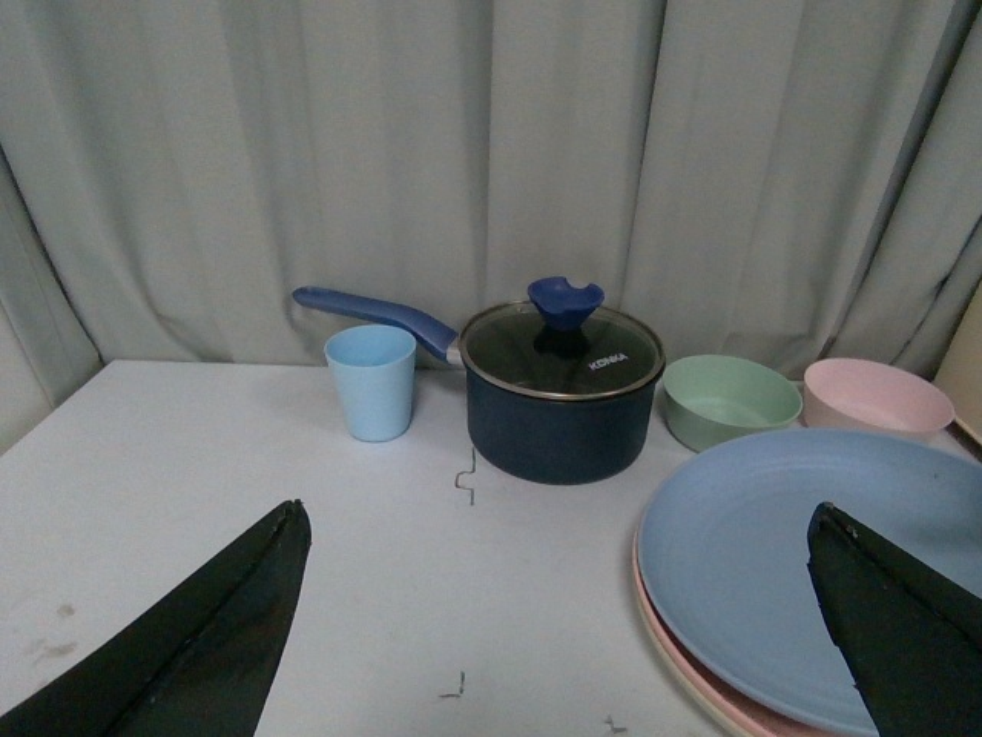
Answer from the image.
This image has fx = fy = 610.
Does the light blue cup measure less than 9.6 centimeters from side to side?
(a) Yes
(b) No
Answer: a
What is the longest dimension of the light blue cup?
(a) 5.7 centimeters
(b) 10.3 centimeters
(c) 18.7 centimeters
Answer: b
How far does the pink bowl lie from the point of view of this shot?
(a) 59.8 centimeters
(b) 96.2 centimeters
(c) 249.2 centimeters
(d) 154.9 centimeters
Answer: a
